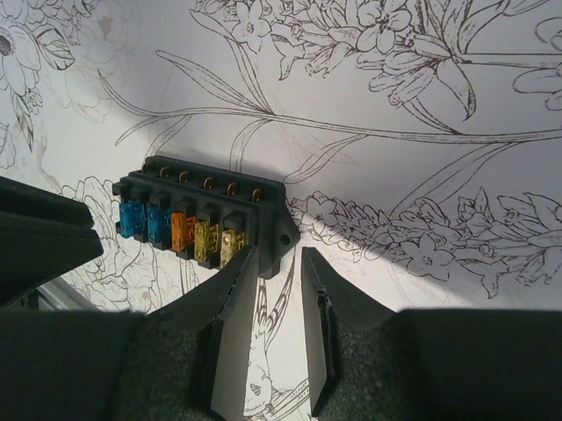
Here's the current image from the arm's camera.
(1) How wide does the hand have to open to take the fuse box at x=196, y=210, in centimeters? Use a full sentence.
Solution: The true width of the fuse box at x=196, y=210 is 4.8 cm.
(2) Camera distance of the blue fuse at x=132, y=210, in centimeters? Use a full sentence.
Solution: The z-distance from the camera to the blue fuse at x=132, y=210 is 18.5 cm.
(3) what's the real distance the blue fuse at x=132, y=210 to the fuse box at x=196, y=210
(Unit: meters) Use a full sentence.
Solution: As the crow flies, the blue fuse at x=132, y=210 to the fuse box at x=196, y=210 is 0.038 m.
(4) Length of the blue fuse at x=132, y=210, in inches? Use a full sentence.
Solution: The longest side of the blue fuse at x=132, y=210 is approximately 0.8 in.
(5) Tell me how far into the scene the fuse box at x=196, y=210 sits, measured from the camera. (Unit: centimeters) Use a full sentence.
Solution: The camera sees the fuse box at x=196, y=210 at a depth of 17.5 cm.
